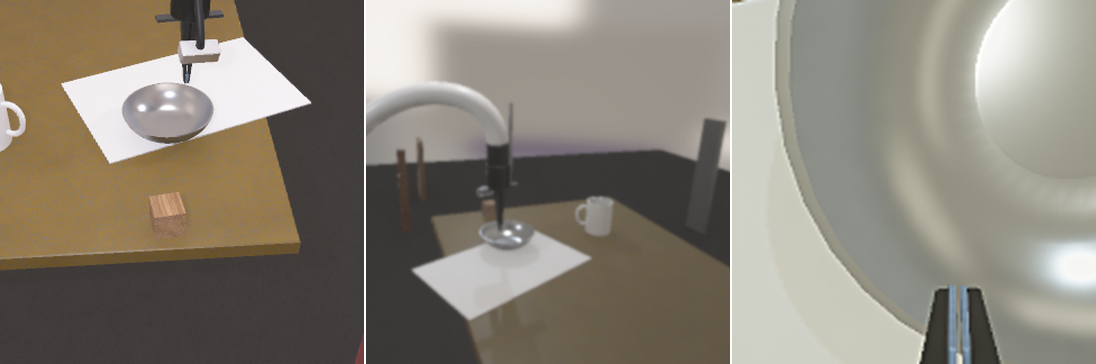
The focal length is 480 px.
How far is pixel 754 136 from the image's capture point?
15.5 centimetres

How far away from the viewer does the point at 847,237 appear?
122 millimetres

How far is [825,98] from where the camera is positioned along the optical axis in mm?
120

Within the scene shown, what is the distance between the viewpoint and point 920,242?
0.461 ft
